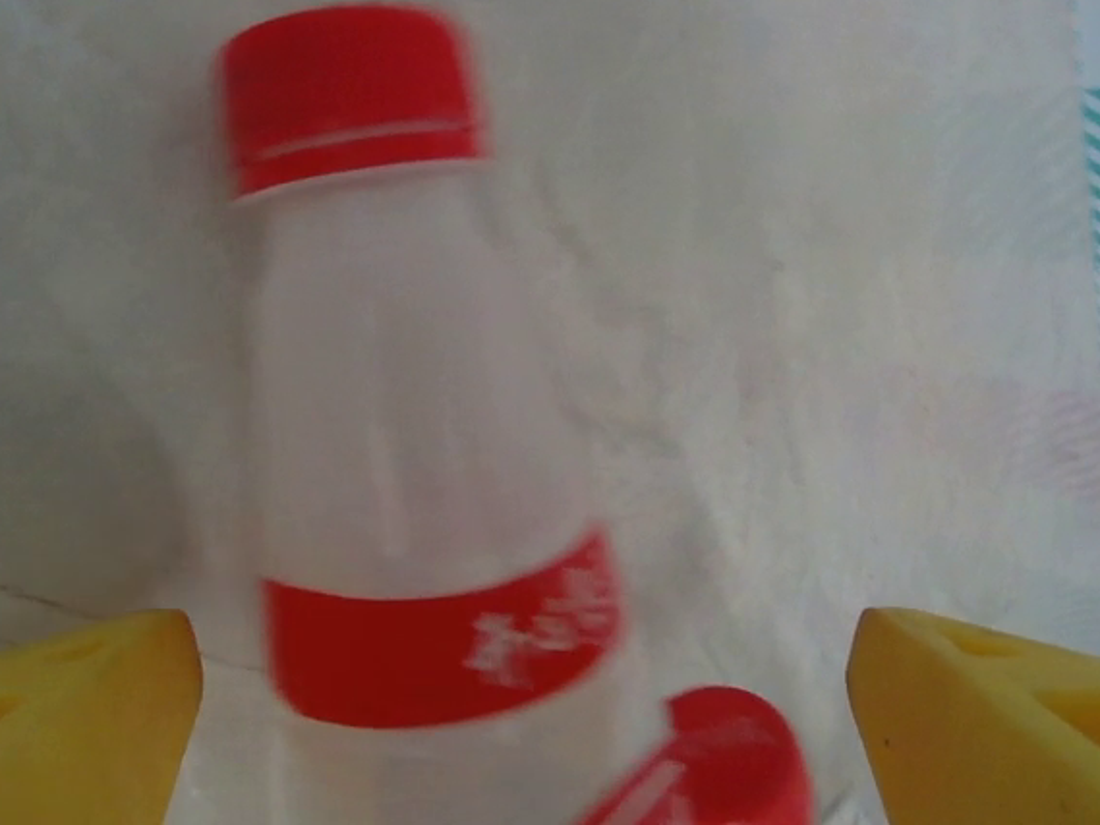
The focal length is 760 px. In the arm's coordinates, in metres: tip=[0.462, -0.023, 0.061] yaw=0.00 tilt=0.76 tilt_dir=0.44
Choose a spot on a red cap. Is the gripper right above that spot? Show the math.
Red cap: at (331, 89)
Going straight down, the gripper lands at: (369, 559)
Error right in the image ≈ -0.011 m
Error up in the image ≈ 0.068 m
Image right, in the arm's axes = (cos(yaw), sin(yaw)) = (cos(0.00), sin(0.00)) = (1.000, 0.000)
Image up, in the arm's axes = (-sin(yaw), cos(yaw)) = (0.000, 1.000)
Move = error right × image right + error up × image up = -0.011 × (1.000, 0.000) + 0.068 × (0.000, 1.000) = (-0.011, 0.068) m
Target = tip + move = (0.462, -0.023) + (-0.011, 0.068) = (0.451, 0.045) m
Distance to move = √((-0.011)² + 0.068²) = 0.069 m
Lined up (within 0.02 m)? 0.069 ≥ 0.02, so no
